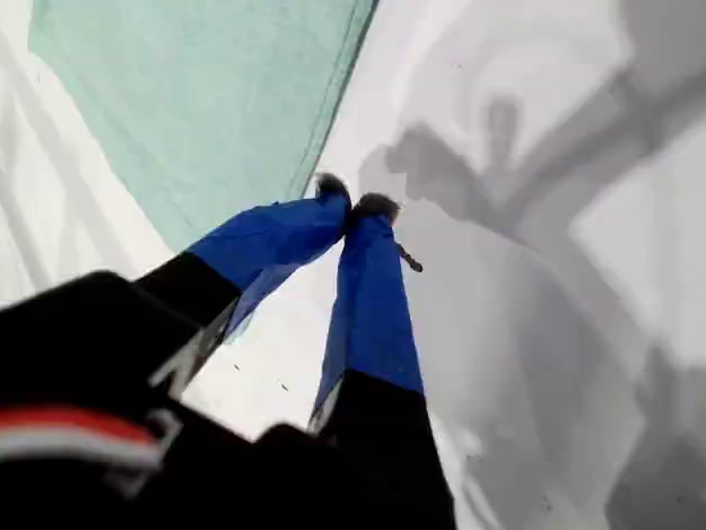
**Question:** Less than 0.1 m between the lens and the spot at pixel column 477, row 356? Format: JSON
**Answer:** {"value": false}

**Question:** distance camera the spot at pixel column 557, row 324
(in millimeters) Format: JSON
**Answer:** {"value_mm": 146}

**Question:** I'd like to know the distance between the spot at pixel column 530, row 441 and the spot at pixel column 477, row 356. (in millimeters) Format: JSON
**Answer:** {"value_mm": 28}

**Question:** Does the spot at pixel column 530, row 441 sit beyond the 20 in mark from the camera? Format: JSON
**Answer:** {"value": false}

